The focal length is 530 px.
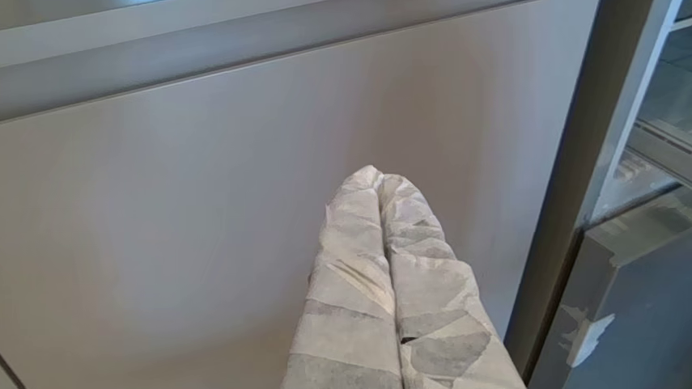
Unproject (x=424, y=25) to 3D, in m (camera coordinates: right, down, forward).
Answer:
(0.055, -0.118, 0.376)

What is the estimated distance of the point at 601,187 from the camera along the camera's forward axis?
0.602m

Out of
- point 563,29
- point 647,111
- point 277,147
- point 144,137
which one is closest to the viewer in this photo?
point 144,137

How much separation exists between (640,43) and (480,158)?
17.8 centimetres

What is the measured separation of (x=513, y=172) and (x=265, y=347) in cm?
29.8

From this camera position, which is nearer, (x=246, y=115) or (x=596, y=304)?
(x=246, y=115)

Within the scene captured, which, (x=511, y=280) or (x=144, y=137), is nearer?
(x=144, y=137)

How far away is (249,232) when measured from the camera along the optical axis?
1.304 feet

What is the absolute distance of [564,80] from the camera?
0.495 m

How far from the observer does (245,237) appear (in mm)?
398

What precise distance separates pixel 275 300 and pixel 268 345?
59 mm

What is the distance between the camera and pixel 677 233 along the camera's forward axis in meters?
0.632

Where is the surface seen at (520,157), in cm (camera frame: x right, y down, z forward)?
(17.2, -3.6, 52.6)

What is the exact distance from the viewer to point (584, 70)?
1.763ft

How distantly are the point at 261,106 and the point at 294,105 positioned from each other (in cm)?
2.4

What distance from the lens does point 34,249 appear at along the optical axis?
1.029 ft

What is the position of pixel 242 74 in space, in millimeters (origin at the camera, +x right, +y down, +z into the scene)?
(-64, -73, 325)

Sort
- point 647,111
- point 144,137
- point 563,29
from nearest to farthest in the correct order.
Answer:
point 144,137
point 563,29
point 647,111

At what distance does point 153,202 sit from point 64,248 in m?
0.061

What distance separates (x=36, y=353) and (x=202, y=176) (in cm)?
17.3

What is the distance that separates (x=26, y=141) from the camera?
27.7 cm

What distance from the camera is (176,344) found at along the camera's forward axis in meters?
0.421

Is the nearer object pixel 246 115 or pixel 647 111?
pixel 246 115
